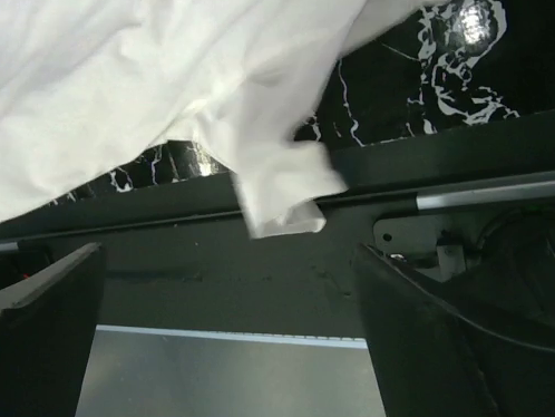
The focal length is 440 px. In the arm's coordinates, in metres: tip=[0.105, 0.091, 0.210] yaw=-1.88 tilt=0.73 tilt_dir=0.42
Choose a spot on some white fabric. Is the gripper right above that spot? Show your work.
White fabric: pixel (66, 48)
Going straight down, the gripper lands at: (375, 139)
Gap right in the image: about -0.287 m
Gap up in the image: about 0.061 m
Image right, in the arm's axes = (cos(yaw), sin(yaw)) = (cos(-1.88), sin(-1.88)) = (-0.304, -0.953)
Image up, in the arm's axes = (-sin(yaw), cos(yaw)) = (0.953, -0.304)
Move = gap right * image right + gap up * image up = -0.287 * (-0.304, -0.953) + 0.061 * (0.953, -0.304) = (0.145, 0.255) m
Goal = tip + move = (0.105, 0.091) + (0.145, 0.255) = (0.250, 0.346) m
Length of the move = sqrt(0.145^2 + 0.255^2) = 0.293 m
Lined up (within 0.02 m)? 0.293 >= 0.02, so no
